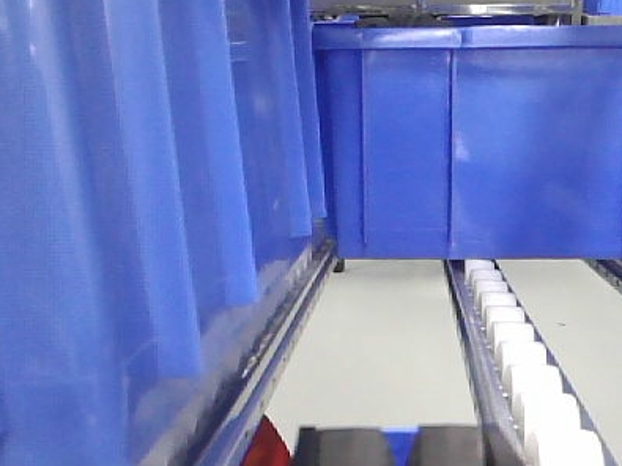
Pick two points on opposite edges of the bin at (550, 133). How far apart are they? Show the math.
Physical span ≈ 17.1 cm
Edge pixels: (550, 256), (551, 26)
Span in the image = √((551 − 550)² + (256 − 26)²) = 230 px
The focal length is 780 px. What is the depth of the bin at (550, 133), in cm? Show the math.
Distance from the camera = focal length × physical span ÷ span in the image = 780 × 17.1 ÷ 230 = 58.0 cm
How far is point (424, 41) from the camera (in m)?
0.57
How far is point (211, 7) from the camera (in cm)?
26.3
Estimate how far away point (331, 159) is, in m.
0.60
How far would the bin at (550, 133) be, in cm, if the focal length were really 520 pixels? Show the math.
Distance from the camera = focal length × physical span ÷ span in the image = 520 × 17.1 ÷ 230 = 38.7 cm
